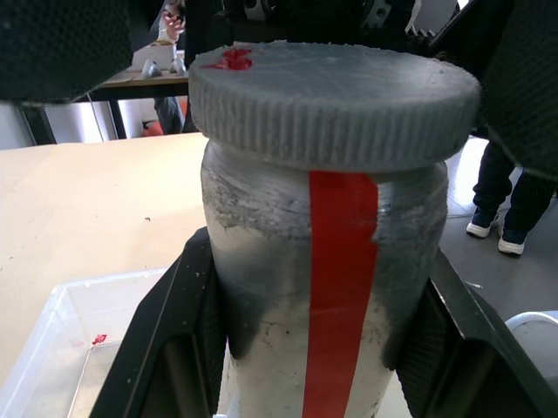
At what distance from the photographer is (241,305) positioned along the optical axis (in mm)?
66

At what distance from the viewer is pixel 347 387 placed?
71 mm

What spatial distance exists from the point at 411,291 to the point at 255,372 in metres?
0.04

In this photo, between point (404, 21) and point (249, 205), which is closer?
point (249, 205)

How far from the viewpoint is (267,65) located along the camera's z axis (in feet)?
0.20

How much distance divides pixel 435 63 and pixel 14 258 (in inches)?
15.92

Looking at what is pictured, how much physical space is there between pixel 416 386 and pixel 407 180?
0.141ft

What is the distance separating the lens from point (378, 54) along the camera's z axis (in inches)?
2.86

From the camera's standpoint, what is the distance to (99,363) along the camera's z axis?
0.22 m

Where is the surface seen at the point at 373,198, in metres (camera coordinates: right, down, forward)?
(0.015, -0.002, 0.053)

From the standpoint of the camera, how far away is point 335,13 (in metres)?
0.09

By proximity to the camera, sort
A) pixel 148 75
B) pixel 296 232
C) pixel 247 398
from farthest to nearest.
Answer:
pixel 148 75 > pixel 247 398 > pixel 296 232

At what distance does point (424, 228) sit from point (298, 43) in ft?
0.17

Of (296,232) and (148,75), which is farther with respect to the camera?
(148,75)

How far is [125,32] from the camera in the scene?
7.5 centimetres

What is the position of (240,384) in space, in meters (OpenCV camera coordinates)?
(-0.009, 0.043, 0.083)

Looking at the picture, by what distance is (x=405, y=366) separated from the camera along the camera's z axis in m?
0.07

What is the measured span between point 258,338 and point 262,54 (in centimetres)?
5.7

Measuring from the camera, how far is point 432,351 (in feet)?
0.20

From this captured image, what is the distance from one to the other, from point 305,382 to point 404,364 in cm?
2.2

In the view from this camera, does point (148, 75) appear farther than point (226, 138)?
Yes

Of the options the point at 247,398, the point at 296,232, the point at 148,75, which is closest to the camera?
the point at 296,232

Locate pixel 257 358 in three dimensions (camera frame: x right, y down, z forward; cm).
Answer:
(-0.4, 3.1, 7.1)
